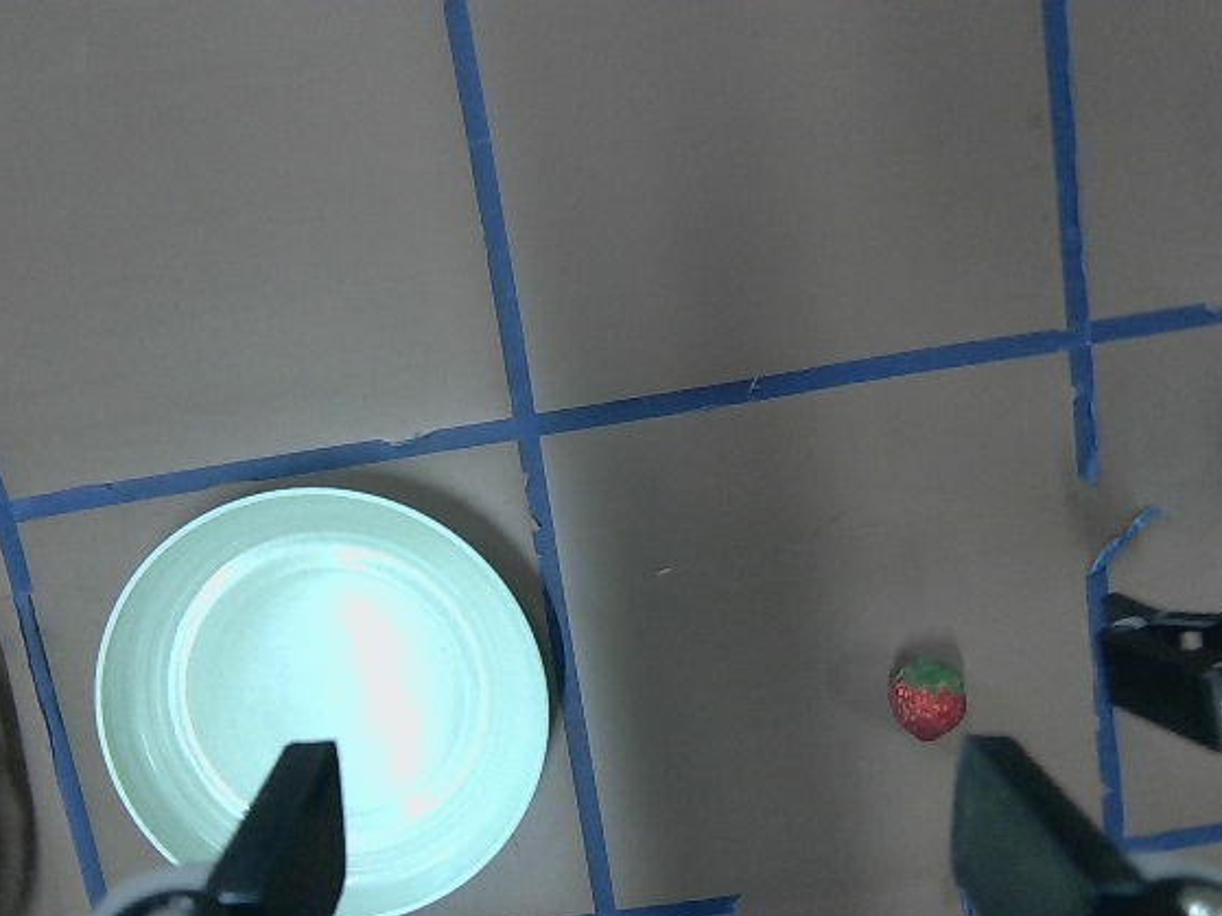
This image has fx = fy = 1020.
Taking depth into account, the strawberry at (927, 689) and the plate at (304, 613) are 27.4cm apart.
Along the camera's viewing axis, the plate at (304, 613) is 45.7cm out.
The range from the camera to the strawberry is 43.8cm.
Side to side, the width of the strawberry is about 3.2cm.
